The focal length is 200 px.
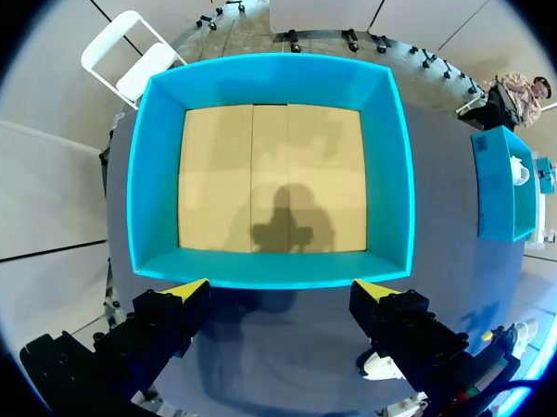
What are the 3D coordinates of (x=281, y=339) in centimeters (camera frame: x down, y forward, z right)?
(27.4, 34.4, 0.5)

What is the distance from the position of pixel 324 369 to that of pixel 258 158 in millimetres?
495

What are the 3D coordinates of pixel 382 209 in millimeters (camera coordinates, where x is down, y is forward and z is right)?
(2, 281, 165)

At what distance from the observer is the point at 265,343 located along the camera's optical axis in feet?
1.13

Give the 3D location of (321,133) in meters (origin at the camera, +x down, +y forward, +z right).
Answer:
(-0.138, 0.338, 0.078)

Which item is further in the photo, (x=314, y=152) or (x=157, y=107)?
(x=314, y=152)

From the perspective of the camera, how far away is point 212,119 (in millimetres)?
339

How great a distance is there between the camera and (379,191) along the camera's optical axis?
289 millimetres

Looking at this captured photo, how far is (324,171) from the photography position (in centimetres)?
33.8

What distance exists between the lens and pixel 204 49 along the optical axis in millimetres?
1139

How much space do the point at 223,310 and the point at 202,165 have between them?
11.30 inches

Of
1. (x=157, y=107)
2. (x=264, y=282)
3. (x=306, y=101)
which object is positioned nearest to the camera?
(x=264, y=282)

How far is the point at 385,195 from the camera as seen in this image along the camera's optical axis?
0.27 meters

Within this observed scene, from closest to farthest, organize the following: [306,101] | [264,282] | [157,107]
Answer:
[264,282]
[157,107]
[306,101]

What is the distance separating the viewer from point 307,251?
338 millimetres

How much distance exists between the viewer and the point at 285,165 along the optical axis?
339 millimetres

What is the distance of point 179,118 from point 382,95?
363mm

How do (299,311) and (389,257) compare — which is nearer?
(389,257)

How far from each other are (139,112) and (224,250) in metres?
0.27

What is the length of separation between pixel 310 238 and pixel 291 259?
0.06 meters

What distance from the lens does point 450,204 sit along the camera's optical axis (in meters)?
0.34

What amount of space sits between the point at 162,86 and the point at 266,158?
0.23m

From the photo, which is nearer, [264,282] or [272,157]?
[264,282]
